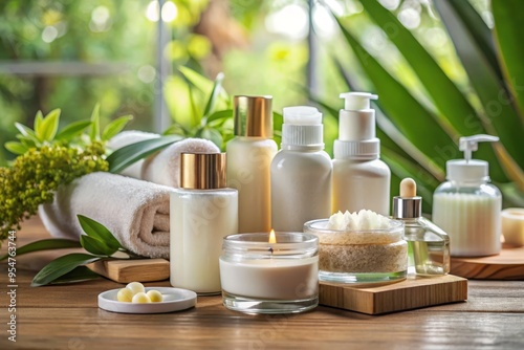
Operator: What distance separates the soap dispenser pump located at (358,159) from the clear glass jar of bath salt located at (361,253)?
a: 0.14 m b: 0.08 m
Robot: a
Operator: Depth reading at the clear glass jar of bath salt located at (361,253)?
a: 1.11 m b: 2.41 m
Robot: a
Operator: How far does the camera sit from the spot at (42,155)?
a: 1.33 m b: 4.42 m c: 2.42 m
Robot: a
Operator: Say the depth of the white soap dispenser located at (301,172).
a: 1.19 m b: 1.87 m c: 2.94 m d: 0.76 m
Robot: a
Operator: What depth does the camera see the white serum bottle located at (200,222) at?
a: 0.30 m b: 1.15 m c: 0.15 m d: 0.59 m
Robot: b
